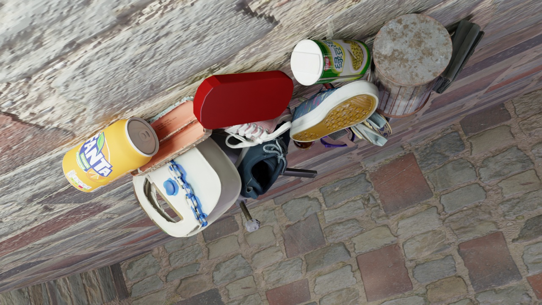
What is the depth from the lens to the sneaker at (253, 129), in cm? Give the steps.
Edges: (225, 140), (291, 120)
True size parallel to the image plane ≈ 13.1 cm
Size in pixels = √((291 − 225)² + (140 − 120)²) = 69 px
Focal length ≈ 390 px
Distance from the camera = focal length × true size / size in pixels = 390 × 13.1 / 69 = 74.0 cm
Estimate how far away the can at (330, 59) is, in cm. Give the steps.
Edges: (290, 61), (370, 61)
True size parallel to the image plane ≈ 12.8 cm
Size in pixels = 370 − 290 = 80 px
Distance from the camera = focal length × true size / size in pixels = 390 × 12.8 / 80 = 62.4 cm
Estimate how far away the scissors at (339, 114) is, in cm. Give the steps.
Edges: (291, 128), (378, 94)
True size parallel to the image plane ≈ 19.5 cm
Size in pixels = √((378 − 291)² + (128 − 94)²) = 93 px
Distance from the camera = focal length × true size / size in pixels = 390 × 19.5 / 93 = 81.8 cm
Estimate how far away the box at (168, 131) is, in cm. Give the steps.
Edges: (131, 174), (207, 129)
True size parallel to the image plane ≈ 15.0 cm
Size in pixels = √((207 − 131)² + (174 − 129)²) = 88 px
Distance from the camera = focal length × true size / size in pixels = 390 × 15.0 / 88 = 66.5 cm
